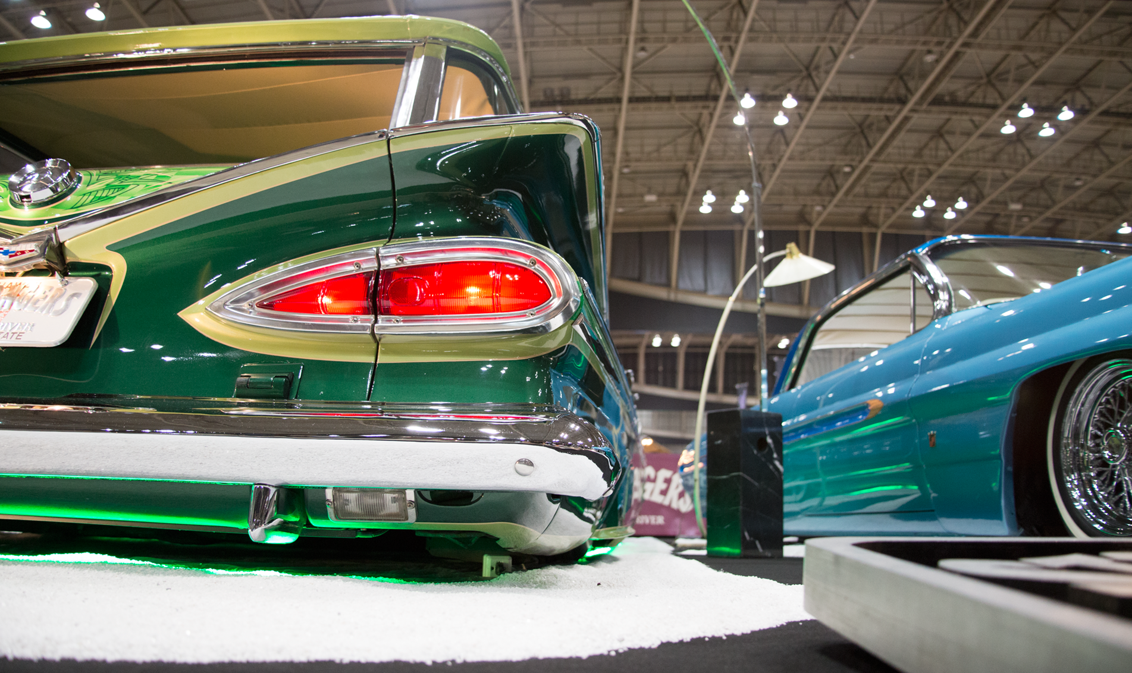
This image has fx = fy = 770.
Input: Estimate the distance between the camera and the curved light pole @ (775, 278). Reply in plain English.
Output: 11.7 ft from the camera.
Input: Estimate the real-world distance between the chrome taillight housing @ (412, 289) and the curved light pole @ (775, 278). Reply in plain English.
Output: Best guess: 9.1 ft.
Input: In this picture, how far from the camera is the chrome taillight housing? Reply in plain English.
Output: It's roughly 3.6 ft from the lens.
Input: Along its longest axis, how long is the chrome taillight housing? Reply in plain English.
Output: Roughly 1.7 ft at its longest.
